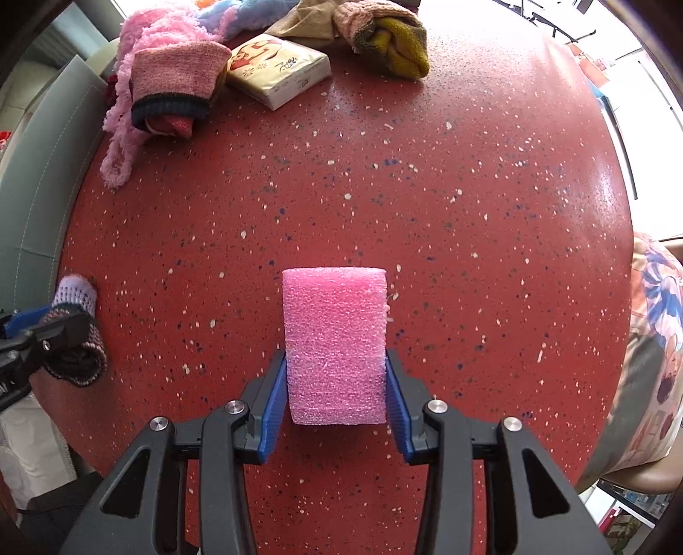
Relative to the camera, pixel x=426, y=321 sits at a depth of 12.4cm.
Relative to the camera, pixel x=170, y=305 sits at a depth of 13.0cm.
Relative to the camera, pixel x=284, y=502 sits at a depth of 11.8cm.
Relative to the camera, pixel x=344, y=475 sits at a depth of 11.9cm.
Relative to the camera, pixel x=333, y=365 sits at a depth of 10.3cm.
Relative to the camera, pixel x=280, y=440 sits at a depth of 12.2cm.
